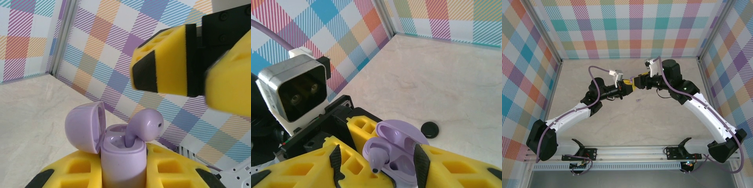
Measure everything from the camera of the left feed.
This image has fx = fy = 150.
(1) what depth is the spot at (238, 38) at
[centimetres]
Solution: about 10.9 cm
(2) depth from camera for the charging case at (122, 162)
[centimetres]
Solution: about 5.8 cm
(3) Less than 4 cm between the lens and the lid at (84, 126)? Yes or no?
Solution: no
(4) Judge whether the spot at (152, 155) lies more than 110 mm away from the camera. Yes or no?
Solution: no
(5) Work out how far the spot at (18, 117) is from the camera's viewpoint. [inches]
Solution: about 18.1 in
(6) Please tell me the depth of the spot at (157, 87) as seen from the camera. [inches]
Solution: about 4.3 in
